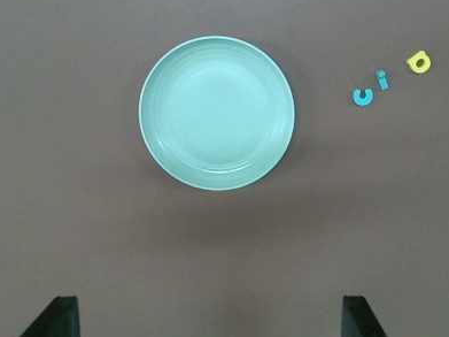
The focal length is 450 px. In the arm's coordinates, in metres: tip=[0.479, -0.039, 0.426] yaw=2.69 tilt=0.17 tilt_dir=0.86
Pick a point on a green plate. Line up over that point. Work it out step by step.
Green plate: pixel (217, 108)
Spot straight below the gripper: (245, 103)
Offset right in the image ≈ -0.037 m
Offset up in the image ≈ -0.007 m
Image right, in the arm's axes = (cos(yaw), sin(yaw)) = (cos(2.69), sin(2.69)) = (-0.900, 0.436)
Image up, in the arm's axes = (-sin(yaw), cos(yaw)) = (-0.436, -0.900)
Move = offset right × image right + offset up × image up = -0.037 × (-0.900, 0.436) + (-0.007) × (-0.436, -0.900) = (0.036, -0.010) m
Goal = tip + move = (0.479, -0.039) + (0.036, -0.010) = (0.515, -0.049) m
Distance to move = √(0.036² + (-0.010)²) = 0.037 m
Lined up to begin with (within 0.02 m)? 0.037 ≥ 0.02, so no
